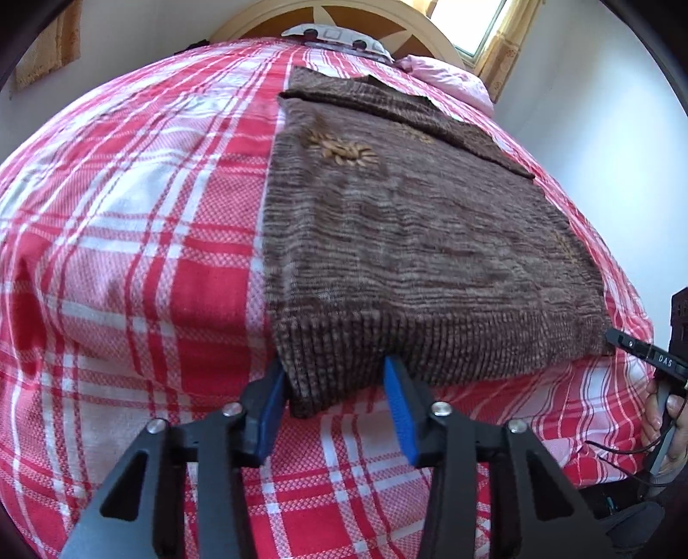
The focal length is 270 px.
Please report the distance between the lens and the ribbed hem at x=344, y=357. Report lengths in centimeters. 10.4 cm
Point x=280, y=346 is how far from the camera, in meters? 0.098 m
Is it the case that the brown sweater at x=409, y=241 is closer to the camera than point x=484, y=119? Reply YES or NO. YES
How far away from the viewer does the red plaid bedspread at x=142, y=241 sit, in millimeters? 100 mm
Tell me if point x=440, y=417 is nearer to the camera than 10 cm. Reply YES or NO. YES
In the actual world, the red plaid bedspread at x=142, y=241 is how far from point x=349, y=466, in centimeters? 16.9 cm
